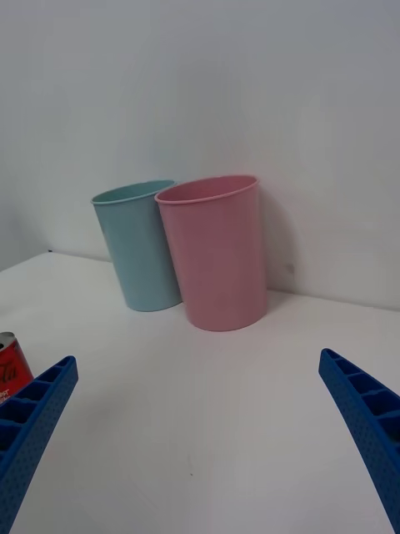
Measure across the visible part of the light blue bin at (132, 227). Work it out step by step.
Real size ≈ 26.4 cm
Edge pixels: (132, 184), (140, 310)
Apparent size = sqrt((140 - 132)^2 + (310 - 184)^2) = 126 px
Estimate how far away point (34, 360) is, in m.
0.558
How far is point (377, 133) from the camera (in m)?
0.430
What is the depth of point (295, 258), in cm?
58.6
